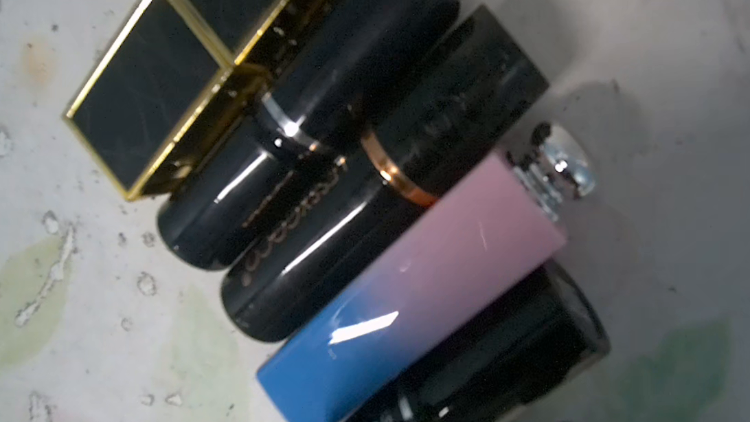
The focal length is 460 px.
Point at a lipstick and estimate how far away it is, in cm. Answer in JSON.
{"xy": [476, 82], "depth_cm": 8.0}
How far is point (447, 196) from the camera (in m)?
0.08
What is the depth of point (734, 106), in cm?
8.7
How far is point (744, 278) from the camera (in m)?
0.09
